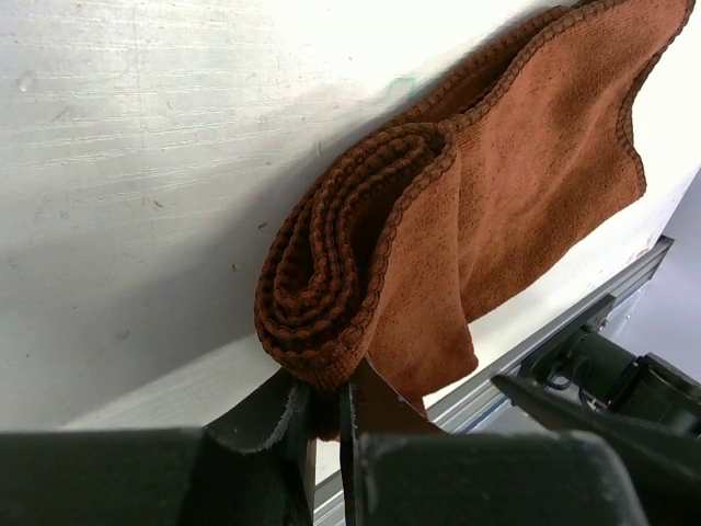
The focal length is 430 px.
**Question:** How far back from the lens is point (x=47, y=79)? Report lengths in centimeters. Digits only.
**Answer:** 7.9

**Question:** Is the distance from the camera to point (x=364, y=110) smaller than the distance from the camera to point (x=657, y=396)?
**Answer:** yes

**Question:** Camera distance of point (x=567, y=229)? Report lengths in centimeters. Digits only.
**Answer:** 22.7

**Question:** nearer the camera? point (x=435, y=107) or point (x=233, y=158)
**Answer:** point (x=233, y=158)

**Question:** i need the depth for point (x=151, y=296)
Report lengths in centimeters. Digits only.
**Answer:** 11.7

